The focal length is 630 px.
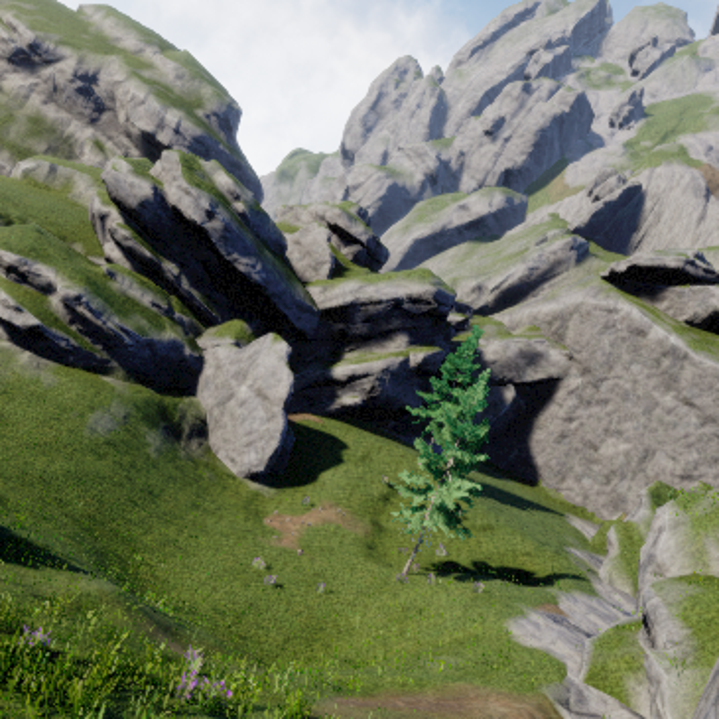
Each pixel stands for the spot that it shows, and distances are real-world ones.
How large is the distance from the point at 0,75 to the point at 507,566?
6586 centimetres

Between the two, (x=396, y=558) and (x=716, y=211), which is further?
(x=716, y=211)

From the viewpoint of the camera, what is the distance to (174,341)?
139 feet

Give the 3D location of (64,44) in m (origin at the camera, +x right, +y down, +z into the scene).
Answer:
(-30.91, -33.08, 63.54)

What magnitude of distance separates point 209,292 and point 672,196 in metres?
60.9

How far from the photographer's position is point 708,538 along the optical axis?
25938 mm

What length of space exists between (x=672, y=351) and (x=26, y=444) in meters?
45.2

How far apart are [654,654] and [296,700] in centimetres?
1121

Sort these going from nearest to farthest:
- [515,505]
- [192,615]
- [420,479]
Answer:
1. [192,615]
2. [420,479]
3. [515,505]

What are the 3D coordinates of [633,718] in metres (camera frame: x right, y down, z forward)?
(7.99, 10.38, 19.27)

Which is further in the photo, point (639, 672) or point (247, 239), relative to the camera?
point (247, 239)

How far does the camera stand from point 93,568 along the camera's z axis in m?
23.1

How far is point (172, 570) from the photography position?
28360 mm

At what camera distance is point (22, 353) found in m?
36.4

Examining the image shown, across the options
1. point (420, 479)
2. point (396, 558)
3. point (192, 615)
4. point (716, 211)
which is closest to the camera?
point (192, 615)

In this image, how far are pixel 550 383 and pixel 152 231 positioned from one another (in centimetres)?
3659

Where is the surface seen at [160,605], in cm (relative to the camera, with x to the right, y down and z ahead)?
(-719, 879, 2350)

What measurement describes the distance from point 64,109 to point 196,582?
182 feet

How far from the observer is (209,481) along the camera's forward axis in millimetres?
37474

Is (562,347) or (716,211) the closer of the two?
(562,347)

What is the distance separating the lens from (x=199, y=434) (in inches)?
1616

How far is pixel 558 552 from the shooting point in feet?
129

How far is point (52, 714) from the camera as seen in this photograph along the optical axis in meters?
11.2
